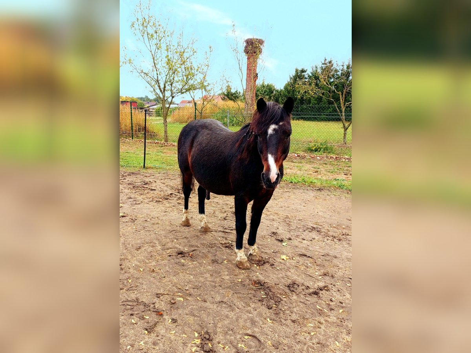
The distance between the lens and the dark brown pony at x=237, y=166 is 103.1 inches.
